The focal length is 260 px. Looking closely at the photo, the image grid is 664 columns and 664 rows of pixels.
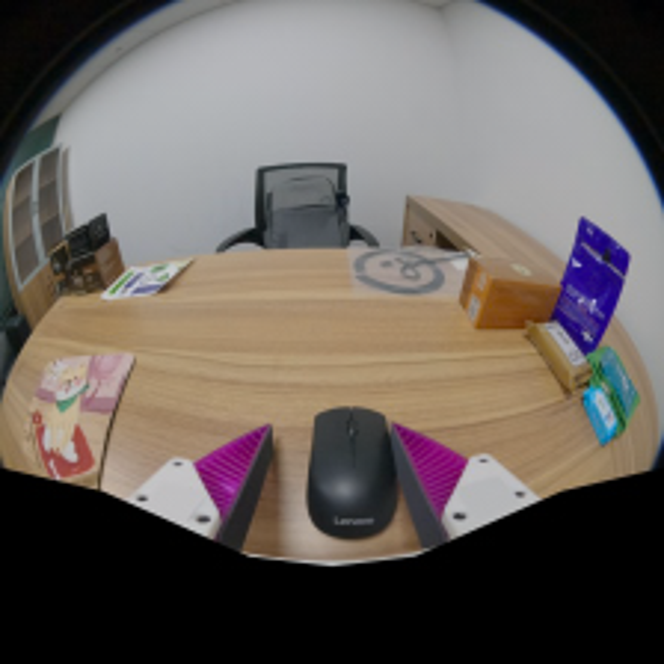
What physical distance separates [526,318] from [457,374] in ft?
0.539

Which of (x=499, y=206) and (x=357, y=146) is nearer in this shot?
(x=499, y=206)

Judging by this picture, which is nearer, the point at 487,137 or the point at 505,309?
the point at 505,309

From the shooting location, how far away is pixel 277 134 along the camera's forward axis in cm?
114.7

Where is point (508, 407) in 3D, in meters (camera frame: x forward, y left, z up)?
(0.208, -0.177, -0.077)

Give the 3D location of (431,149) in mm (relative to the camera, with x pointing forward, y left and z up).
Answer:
(1181, -591, 1084)

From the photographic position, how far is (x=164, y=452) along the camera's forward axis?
170 millimetres

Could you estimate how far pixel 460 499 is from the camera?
7.1 centimetres

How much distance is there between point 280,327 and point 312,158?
1.374 metres

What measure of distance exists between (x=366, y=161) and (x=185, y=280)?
1321 mm

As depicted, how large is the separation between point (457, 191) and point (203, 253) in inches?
69.41

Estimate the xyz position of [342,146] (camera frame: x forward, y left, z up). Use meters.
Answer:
(1.210, -0.057, 1.054)

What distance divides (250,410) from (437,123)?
5.596 feet

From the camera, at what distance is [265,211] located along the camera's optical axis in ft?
3.483

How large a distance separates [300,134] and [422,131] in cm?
71.4

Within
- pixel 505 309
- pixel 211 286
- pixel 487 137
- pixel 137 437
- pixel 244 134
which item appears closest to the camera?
pixel 137 437

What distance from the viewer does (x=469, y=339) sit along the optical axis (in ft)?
0.946

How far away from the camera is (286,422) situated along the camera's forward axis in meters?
0.206

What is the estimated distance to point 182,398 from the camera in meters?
0.218

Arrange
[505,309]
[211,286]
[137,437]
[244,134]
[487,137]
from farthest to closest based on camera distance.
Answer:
1. [244,134]
2. [487,137]
3. [211,286]
4. [505,309]
5. [137,437]

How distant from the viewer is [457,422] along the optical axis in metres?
0.202

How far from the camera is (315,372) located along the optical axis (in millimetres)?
251

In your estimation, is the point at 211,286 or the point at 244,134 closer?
the point at 211,286
